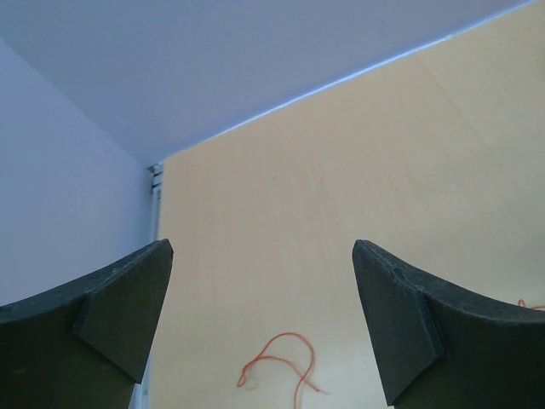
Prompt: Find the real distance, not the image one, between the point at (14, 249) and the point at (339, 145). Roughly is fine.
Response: 45 centimetres

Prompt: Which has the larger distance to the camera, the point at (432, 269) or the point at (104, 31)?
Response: the point at (104, 31)

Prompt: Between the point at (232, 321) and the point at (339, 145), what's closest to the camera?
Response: the point at (232, 321)

